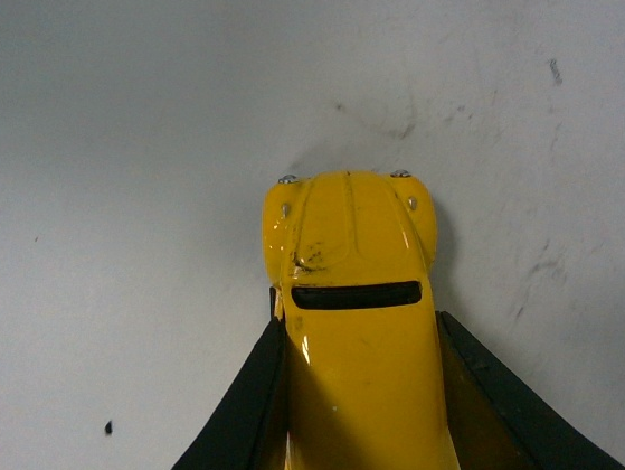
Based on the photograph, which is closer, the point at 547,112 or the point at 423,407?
the point at 423,407

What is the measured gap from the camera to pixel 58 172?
0.467 feet

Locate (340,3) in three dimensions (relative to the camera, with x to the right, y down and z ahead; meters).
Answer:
(0.010, -0.082, 0.155)

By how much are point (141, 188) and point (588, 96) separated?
5.92 inches

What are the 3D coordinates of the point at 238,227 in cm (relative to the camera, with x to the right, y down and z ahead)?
(-2.3, -0.2, 13.6)

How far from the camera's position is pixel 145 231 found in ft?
0.45

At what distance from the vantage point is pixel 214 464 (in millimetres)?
62

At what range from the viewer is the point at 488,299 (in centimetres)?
13.3

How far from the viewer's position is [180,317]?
0.429ft

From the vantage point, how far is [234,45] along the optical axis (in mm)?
152

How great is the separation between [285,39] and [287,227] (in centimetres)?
8.0

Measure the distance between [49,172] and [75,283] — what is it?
0.04 m

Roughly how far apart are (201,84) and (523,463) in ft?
0.45

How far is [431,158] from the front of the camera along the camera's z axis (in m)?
0.14

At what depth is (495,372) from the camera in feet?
0.27

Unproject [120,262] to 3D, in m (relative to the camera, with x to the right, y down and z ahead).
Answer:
(-0.059, 0.008, 0.135)

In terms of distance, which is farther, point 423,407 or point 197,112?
point 197,112

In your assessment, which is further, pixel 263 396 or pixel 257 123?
pixel 257 123

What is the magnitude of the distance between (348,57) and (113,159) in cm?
8.5

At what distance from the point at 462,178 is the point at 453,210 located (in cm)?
1.1

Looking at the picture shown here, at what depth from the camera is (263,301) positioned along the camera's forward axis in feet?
0.43
